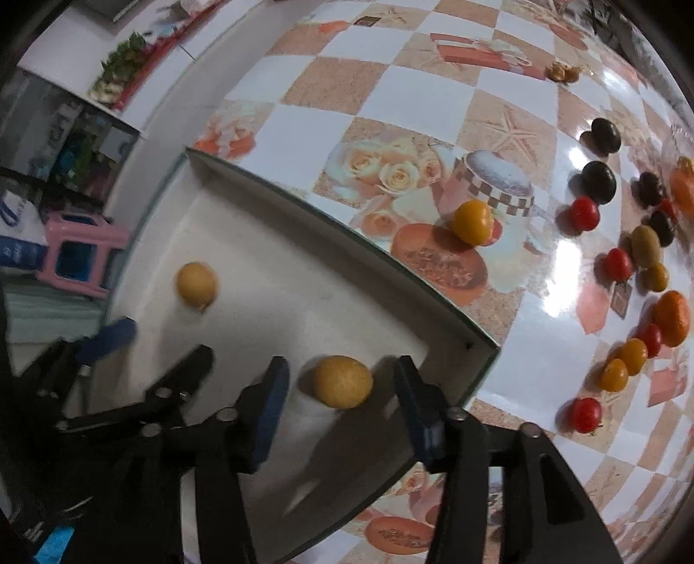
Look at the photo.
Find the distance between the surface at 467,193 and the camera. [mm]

Around 128 millimetres.

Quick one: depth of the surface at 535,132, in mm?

Approximately 117 millimetres.

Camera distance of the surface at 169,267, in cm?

17 centimetres or so.

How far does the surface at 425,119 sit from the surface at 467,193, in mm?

roughly 58 millimetres

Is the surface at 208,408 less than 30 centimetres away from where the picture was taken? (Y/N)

Y

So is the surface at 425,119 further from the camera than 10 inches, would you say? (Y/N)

N

